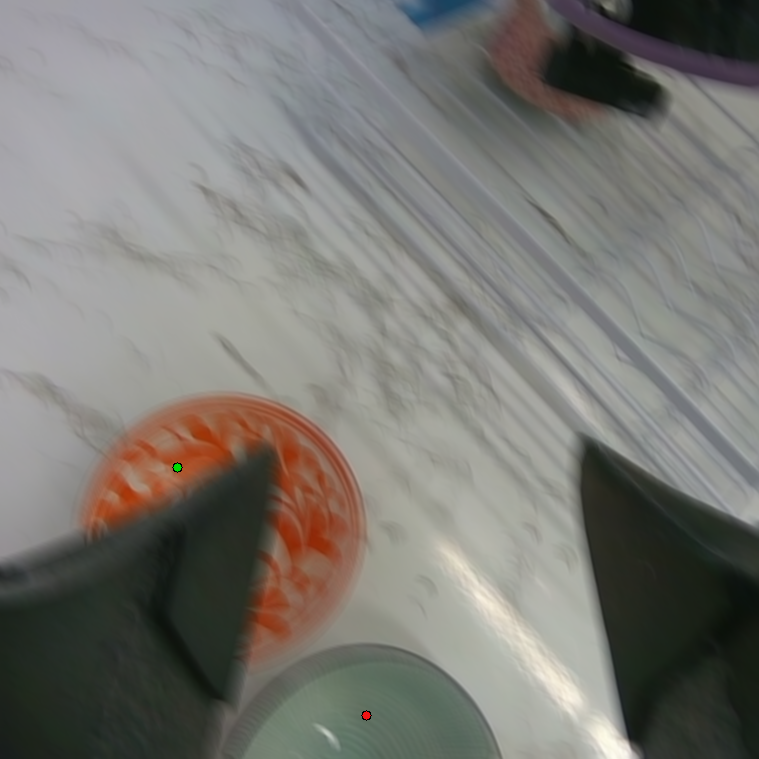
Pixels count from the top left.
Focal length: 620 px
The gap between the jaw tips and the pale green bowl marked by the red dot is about 181 millimetres.
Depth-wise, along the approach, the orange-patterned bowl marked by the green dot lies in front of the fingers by 76 millimetres.
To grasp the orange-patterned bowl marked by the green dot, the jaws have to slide left.
